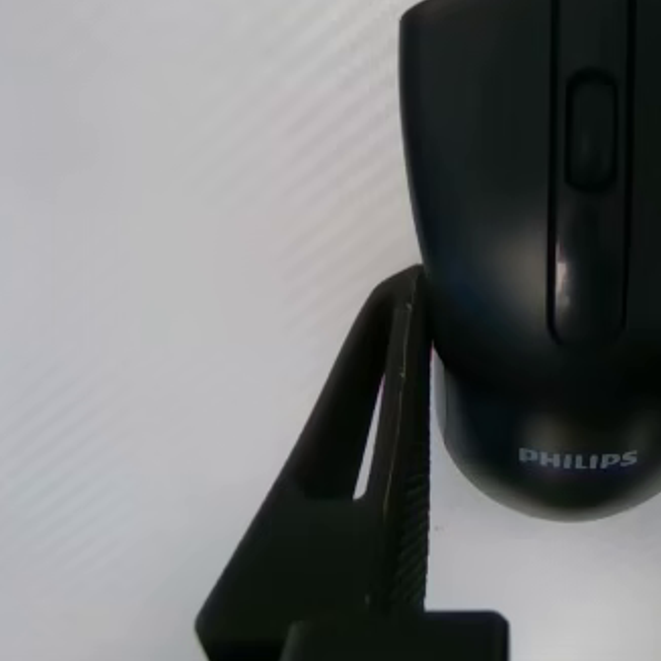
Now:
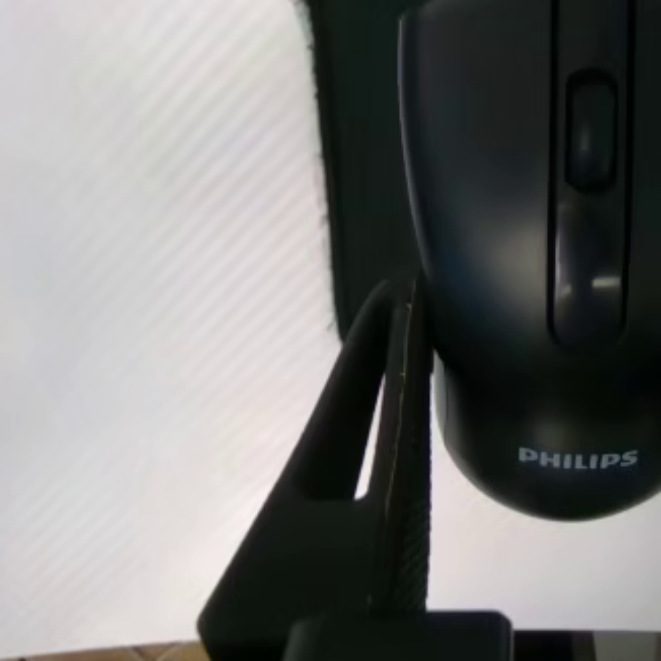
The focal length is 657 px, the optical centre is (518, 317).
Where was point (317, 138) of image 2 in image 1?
out of view
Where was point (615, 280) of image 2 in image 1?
moved
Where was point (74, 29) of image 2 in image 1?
out of view
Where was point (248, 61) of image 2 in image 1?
out of view
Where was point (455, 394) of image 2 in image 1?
on the gripper
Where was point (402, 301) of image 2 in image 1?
on the gripper
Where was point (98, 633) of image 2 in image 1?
out of view
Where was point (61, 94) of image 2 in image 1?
out of view
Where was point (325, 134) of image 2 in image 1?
out of view
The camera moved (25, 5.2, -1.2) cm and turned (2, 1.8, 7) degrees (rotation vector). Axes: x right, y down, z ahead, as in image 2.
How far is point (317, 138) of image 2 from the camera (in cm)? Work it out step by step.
Same point in image 1: out of view, so can't triangulate
Depth ≈ 18.7 cm
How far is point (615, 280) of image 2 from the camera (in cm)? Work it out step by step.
Same point in image 1: it moved, so can't triangulate
Depth ≈ 9.8 cm
